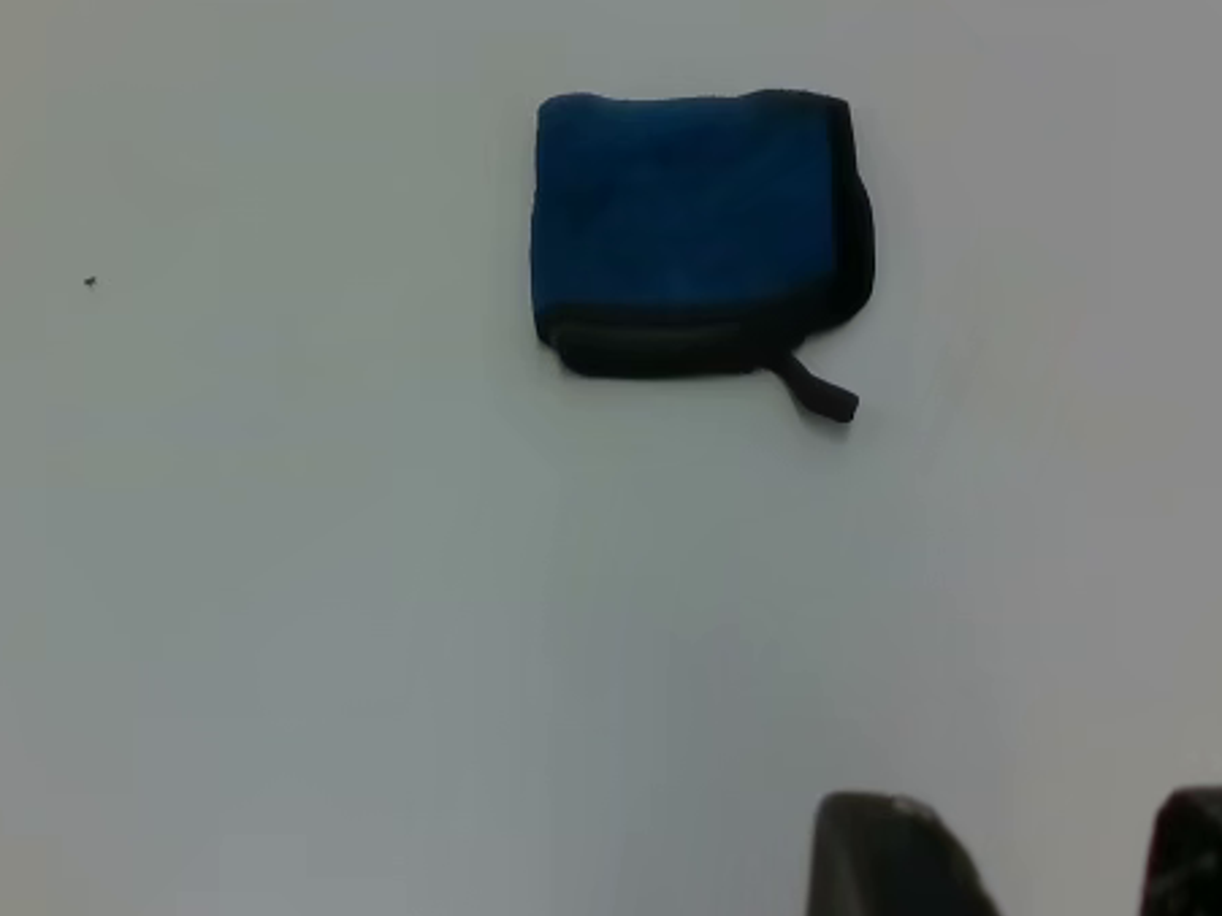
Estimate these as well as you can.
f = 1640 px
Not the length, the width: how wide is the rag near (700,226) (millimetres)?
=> Close to 116 millimetres.
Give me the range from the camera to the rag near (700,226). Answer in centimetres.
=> 58 centimetres.
